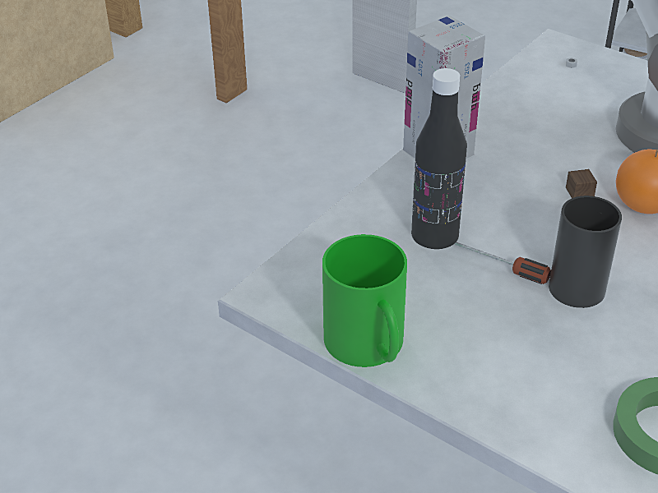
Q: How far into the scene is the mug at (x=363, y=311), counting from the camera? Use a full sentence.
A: The distance between the lens and the mug at (x=363, y=311) is 1.10 meters.
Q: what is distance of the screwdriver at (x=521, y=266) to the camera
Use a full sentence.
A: From where the picture was taken, the screwdriver at (x=521, y=266) is about 1.25 meters away.
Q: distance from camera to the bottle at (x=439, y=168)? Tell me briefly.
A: The camera depth at the bottle at (x=439, y=168) is 1.22 meters.
